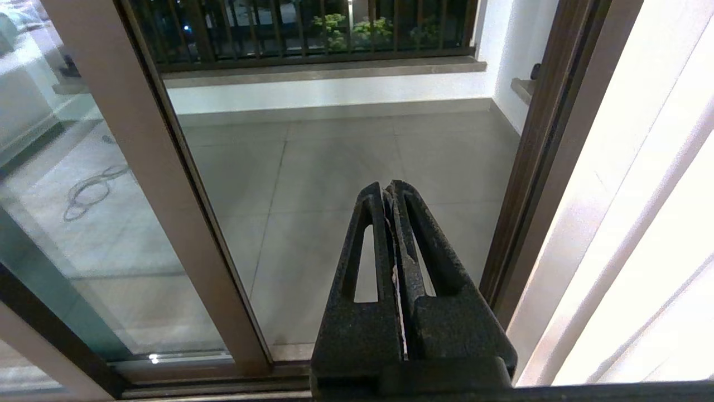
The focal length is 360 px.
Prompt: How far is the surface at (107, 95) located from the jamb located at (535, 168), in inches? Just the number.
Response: 22.0

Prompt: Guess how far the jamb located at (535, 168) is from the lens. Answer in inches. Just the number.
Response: 17.9

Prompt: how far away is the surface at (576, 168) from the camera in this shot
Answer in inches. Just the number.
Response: 15.2

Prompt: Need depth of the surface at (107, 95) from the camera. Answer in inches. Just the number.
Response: 17.8

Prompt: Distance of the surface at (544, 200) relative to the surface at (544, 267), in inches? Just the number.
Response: 3.8

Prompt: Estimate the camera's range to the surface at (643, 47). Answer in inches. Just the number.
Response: 11.9

